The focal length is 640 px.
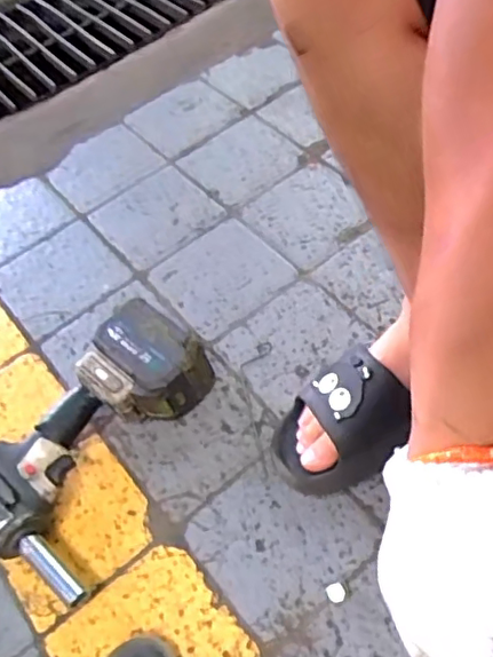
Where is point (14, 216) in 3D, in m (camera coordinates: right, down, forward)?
(-0.341, -0.165, 0.999)

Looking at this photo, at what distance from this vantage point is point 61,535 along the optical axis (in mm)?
676

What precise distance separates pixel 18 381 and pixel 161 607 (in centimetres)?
33.9

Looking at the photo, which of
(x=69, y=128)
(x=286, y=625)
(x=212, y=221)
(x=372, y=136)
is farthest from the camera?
(x=69, y=128)

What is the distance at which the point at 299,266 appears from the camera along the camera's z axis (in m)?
0.823

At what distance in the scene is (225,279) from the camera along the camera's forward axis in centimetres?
82.9

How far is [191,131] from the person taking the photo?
3.345ft

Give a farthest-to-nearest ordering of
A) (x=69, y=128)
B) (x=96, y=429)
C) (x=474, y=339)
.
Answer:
(x=69, y=128), (x=96, y=429), (x=474, y=339)

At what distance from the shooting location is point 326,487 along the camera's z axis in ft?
1.977

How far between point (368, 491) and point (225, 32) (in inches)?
36.76

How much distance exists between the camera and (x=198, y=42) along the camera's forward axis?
122.0 centimetres

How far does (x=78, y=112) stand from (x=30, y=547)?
802mm

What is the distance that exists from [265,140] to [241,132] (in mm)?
45

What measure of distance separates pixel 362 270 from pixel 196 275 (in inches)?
8.43

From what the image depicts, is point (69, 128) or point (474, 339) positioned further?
point (69, 128)

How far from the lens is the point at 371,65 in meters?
0.399

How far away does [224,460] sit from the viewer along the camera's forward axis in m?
0.684

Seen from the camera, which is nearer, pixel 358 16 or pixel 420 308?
pixel 420 308

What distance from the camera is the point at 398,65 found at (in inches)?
15.53

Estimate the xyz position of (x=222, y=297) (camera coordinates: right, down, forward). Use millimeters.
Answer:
(-28, -39, 814)

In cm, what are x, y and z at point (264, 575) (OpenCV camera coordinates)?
(1.8, 23.5, 61.0)

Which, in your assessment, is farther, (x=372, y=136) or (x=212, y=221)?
(x=212, y=221)
